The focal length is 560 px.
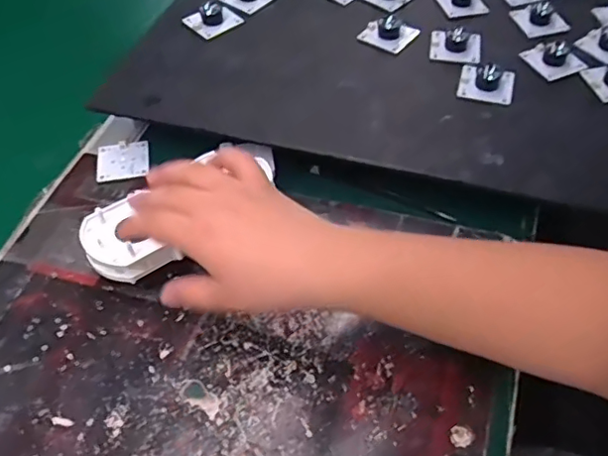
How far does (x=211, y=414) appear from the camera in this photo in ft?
1.14

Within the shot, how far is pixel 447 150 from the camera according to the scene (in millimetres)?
438

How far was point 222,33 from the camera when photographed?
1.794 ft

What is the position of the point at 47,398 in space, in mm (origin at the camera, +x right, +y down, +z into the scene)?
(-164, 110, 364)

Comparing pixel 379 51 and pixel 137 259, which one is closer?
pixel 137 259

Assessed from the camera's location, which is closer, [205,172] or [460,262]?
[460,262]

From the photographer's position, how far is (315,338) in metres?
0.38

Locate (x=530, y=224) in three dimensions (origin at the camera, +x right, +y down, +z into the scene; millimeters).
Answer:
(173, -3, 419)

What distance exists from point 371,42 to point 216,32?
0.482 ft

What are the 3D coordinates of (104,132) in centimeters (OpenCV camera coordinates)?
(-17.8, -8.5, 52.1)

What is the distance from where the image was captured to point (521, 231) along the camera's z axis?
425 millimetres

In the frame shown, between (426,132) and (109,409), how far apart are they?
311 mm

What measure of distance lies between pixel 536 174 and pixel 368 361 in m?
0.19

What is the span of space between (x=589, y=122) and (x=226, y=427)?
361 millimetres

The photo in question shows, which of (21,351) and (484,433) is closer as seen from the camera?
(484,433)

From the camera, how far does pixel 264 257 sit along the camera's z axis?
0.31 m

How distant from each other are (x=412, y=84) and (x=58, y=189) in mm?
311

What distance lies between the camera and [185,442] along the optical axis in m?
0.34

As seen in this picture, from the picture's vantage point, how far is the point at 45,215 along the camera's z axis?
18.28 inches

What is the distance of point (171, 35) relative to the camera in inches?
21.56

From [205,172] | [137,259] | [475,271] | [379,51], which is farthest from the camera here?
[379,51]

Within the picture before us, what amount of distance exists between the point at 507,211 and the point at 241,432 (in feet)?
0.82

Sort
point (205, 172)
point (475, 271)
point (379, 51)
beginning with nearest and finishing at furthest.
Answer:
point (475, 271), point (205, 172), point (379, 51)
